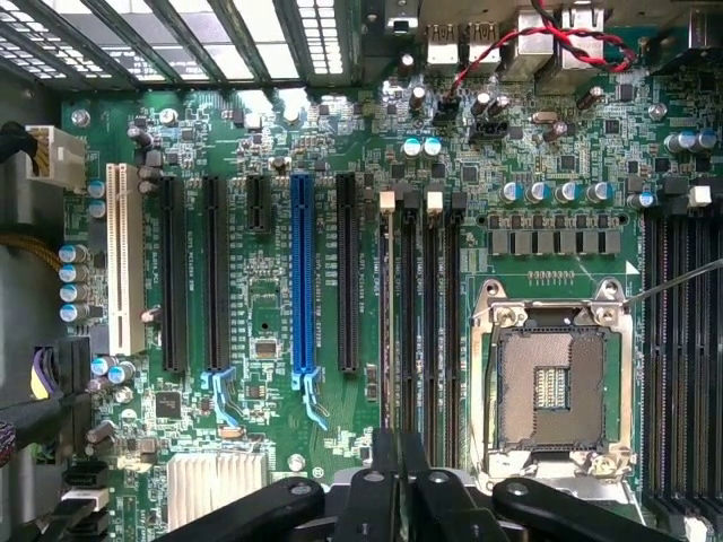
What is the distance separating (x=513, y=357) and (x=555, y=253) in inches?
2.06

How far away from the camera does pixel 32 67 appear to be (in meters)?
0.185

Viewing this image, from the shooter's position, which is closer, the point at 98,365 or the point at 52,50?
the point at 52,50

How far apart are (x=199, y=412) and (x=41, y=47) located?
166 millimetres

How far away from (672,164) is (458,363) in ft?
0.452

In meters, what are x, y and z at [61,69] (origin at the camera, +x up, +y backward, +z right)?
(0.088, -0.186, -0.127)

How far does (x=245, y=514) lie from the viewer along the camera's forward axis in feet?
0.276

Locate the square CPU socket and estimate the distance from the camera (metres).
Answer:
(554, 390), 0.209 metres

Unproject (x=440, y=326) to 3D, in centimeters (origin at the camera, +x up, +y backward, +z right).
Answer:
(-2.4, -20.9, 3.7)

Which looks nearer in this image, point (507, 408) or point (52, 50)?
point (52, 50)

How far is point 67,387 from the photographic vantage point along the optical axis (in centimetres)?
19.5

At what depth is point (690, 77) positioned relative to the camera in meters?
0.206

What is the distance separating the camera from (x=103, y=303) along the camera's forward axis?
210 millimetres

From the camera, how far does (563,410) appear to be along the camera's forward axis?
20.8cm

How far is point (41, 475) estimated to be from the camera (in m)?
0.204

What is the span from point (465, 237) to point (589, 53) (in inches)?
3.49

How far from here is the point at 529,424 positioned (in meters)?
0.209

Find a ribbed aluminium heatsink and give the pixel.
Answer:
(209, 480)
